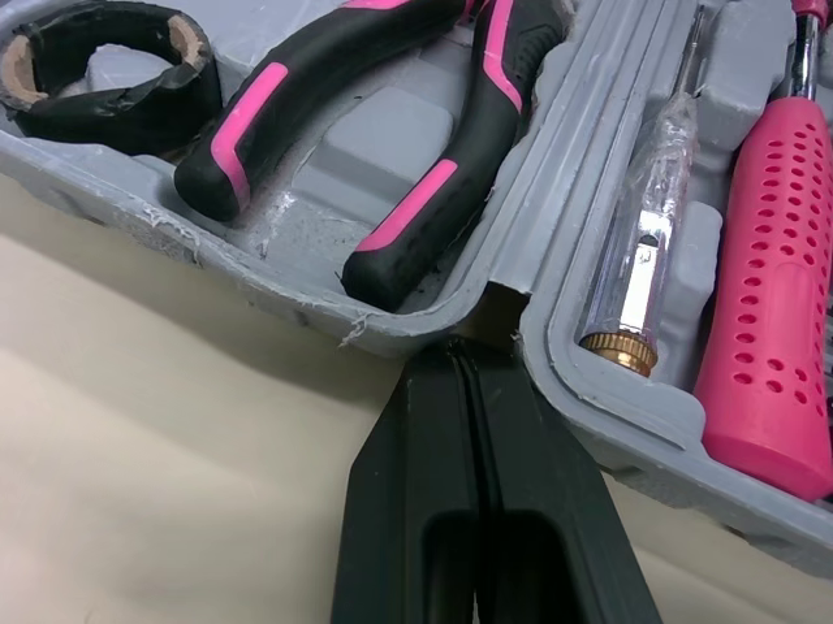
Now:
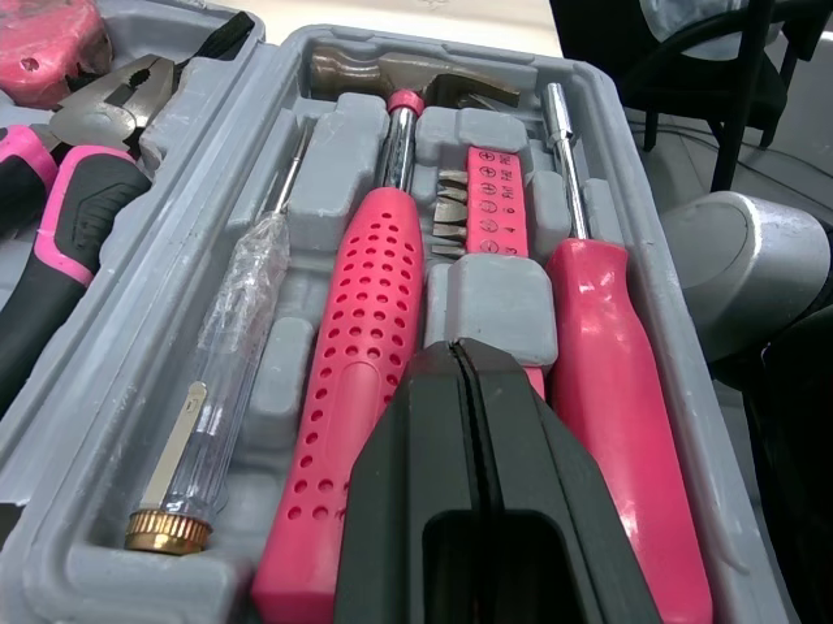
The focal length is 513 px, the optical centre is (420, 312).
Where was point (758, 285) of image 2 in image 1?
out of view
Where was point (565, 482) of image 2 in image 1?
on the gripper
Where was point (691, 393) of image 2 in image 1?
out of view
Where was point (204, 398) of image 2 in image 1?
moved
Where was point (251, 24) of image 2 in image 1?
out of view
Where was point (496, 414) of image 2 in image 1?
on the gripper
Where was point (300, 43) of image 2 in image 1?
out of view
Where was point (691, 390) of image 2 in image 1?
out of view
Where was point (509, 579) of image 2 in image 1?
on the gripper
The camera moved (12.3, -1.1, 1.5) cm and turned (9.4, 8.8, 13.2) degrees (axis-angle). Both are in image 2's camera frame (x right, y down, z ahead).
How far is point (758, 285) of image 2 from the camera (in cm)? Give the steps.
Match in image 1: out of view, so can't triangulate
Depth by eye ≈ 22.9 cm
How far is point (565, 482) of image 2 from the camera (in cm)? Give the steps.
Match in image 1: it moves with the camera, so can't triangulate
Depth by eye ≈ 6.0 cm
